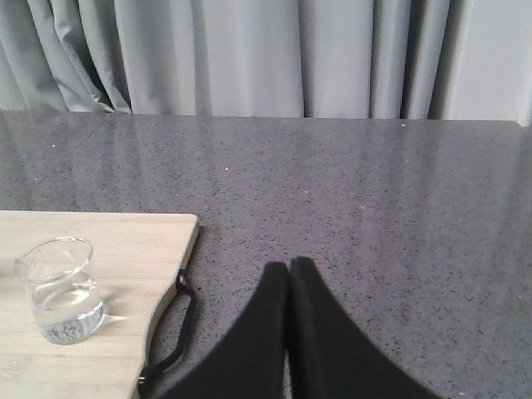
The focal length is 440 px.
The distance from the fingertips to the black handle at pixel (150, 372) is 23.3 centimetres.
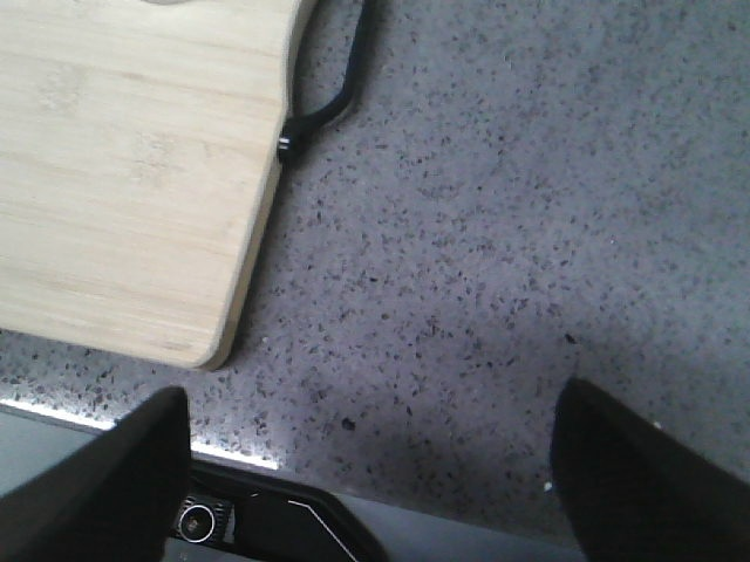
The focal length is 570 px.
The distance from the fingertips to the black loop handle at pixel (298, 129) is 12.9 centimetres.
